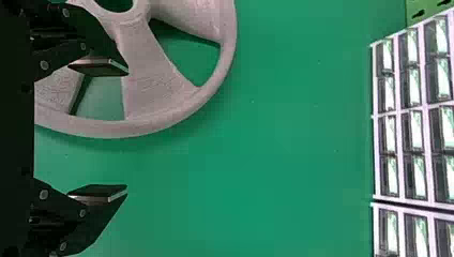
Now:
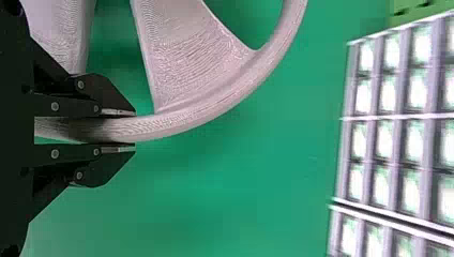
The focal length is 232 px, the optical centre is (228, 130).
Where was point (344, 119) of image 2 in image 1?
[373, 116]
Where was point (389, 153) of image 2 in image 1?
[421, 144]
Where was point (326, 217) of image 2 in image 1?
[366, 217]
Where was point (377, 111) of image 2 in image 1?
[405, 105]
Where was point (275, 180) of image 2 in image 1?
[308, 175]
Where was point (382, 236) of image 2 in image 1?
[427, 227]
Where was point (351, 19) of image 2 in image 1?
[368, 25]
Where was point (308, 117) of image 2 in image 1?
[335, 116]
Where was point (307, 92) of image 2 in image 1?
[332, 93]
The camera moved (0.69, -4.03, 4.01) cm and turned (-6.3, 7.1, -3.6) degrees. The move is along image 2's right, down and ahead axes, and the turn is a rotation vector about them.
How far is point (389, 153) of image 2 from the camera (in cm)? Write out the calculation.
Match in image 1: (421, 144)
Lens distortion: small
With the camera's turn undone = (421, 144) rotated by (6.3, -7.1, 3.6) degrees = (376, 129)
Disparity in y = 129 − 153 = -24 px
Pixels from centre = 129 − 130 = -1 px
Depth = (focal length × move down − pixels from centre × move ahead) / disparity = (232 × (-4.03) − (-1) × 4.01) / (-24) = (-934.96 − (-4.01)) / (-24) = -930.95 / (-24) = 38.8 cm
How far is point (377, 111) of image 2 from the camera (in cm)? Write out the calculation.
Match in image 1: (405, 105)
Lens distortion: small
With the camera's turn undone = (405, 105) rotated by (6.3, -7.1, 3.6) degrees = (367, 92)
Disparity in y = 92 − 111 = -19 px
Pixels from centre = 92 − 130 = -38 px
Depth = (focal length × move down − pixels from centre × move ahead) / disparity = (232 × (-4.03) − (-38) × 4.01) / (-19) = (-934.96 − (-152.38)) / (-19) = -782.58 / (-19) = 41.2 cm
